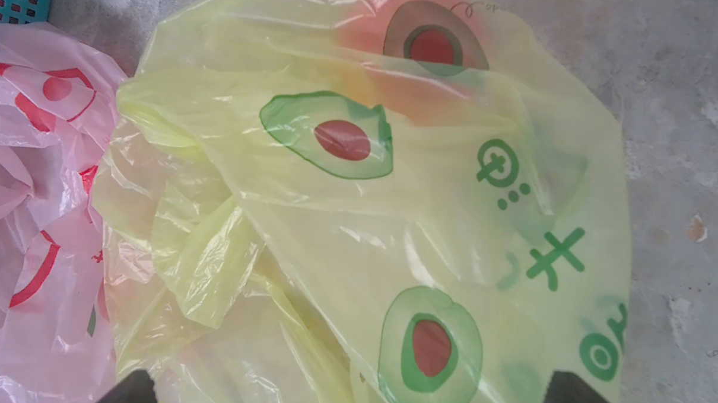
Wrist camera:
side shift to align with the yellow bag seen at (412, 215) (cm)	right by 2.0
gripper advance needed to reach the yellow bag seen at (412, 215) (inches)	2.0
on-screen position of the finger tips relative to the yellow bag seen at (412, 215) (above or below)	below
